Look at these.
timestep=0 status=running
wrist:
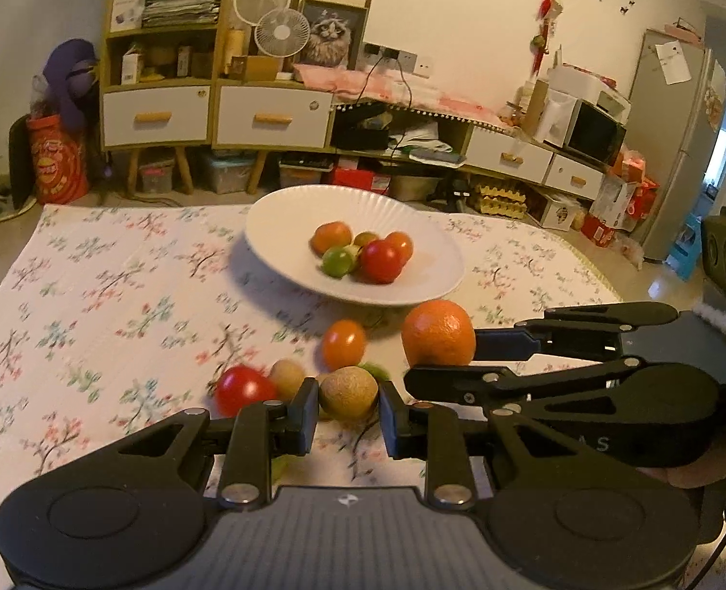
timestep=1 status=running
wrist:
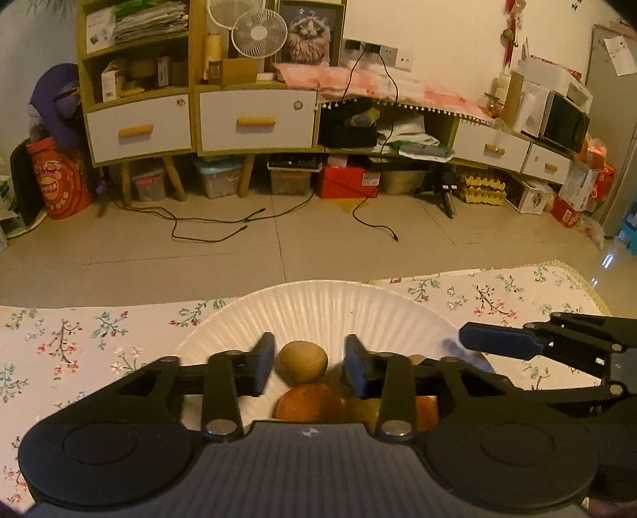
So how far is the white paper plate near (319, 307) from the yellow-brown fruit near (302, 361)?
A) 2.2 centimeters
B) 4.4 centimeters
B)
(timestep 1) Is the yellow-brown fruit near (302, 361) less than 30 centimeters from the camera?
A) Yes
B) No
A)
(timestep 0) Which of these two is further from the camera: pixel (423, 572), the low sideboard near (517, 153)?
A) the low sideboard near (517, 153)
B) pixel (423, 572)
A)
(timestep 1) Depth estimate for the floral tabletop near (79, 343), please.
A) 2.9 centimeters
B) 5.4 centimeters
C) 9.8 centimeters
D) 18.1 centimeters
D)
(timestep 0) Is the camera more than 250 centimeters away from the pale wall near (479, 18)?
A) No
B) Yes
A)
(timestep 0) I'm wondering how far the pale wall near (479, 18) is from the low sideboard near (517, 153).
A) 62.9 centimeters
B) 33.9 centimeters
A)
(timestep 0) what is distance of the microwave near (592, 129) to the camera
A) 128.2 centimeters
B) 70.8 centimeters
A)
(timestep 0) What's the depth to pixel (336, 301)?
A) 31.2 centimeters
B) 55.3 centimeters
A)
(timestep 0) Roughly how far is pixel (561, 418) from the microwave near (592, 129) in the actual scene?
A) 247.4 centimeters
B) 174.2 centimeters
B)
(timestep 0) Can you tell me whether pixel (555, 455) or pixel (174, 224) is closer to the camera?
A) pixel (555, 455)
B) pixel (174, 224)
A)
